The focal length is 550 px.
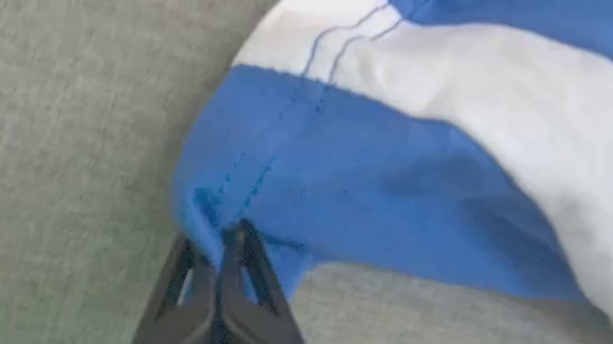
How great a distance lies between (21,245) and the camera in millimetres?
119

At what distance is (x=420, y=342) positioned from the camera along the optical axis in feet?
0.56

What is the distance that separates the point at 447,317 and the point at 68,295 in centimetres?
11.2

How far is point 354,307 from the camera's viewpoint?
16.0 centimetres

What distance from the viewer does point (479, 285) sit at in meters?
0.17

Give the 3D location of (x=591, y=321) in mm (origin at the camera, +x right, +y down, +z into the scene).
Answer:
(95, 51, 205)

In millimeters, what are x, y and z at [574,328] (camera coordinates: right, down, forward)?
(88, 53, 200)

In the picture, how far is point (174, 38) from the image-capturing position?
0.488 feet

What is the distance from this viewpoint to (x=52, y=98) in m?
0.13

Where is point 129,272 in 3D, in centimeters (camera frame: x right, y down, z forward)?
(-4.4, 2.5, 13.1)

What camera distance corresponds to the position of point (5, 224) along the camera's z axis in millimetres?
118

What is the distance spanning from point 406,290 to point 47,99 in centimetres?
11.5

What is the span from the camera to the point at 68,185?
12.7cm

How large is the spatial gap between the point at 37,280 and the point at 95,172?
30 mm

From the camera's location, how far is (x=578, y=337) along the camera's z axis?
0.658 ft
